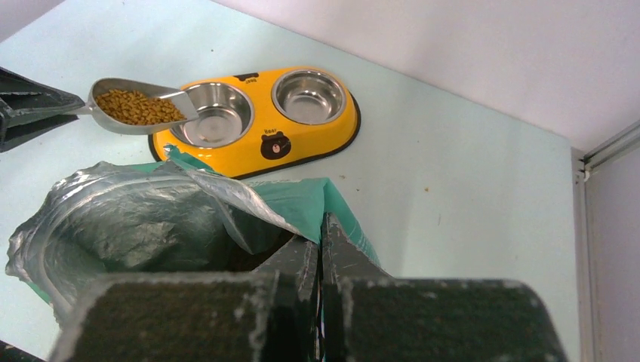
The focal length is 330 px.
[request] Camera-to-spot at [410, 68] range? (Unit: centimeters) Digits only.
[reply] 70.2
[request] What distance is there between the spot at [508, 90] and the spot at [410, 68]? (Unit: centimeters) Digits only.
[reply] 20.2
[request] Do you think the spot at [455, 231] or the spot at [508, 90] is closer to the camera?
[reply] spot at [455, 231]
